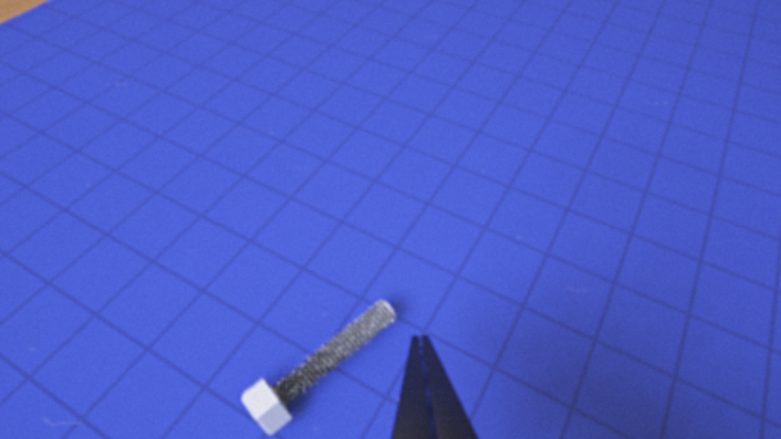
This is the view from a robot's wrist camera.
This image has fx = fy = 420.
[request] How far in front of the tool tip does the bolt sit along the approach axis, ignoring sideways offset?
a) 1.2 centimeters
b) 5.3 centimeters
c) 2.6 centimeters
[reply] c)
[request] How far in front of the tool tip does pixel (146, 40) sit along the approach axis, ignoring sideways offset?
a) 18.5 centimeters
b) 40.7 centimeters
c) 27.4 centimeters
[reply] c)
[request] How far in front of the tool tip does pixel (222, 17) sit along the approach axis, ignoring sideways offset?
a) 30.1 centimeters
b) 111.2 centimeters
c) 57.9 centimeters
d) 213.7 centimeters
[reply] a)
